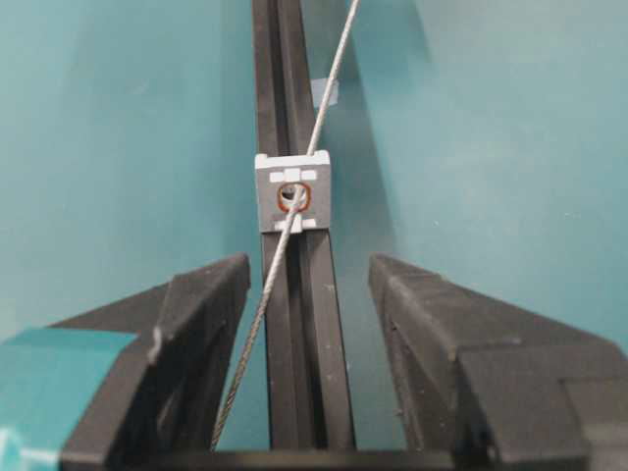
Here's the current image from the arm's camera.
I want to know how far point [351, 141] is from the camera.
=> 25.9 cm
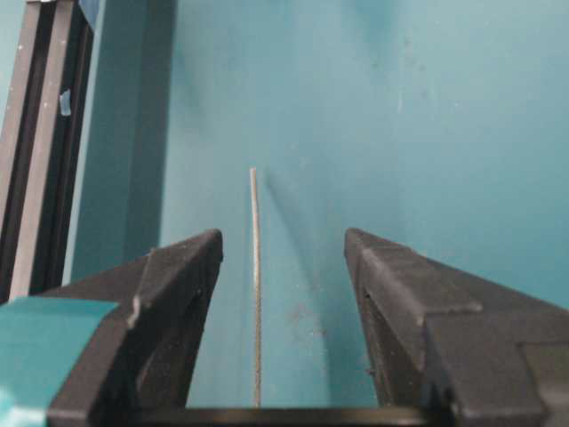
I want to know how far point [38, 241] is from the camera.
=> 18.5 cm
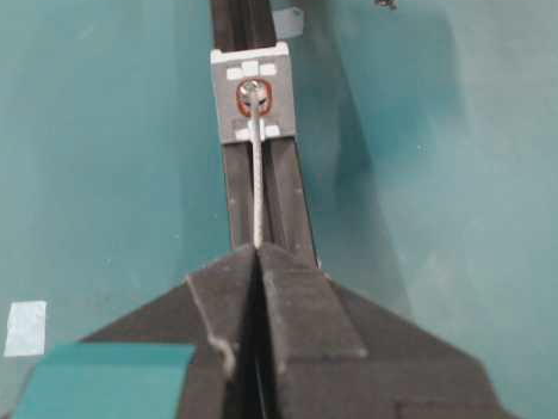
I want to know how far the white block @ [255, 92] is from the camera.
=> 19.3 cm
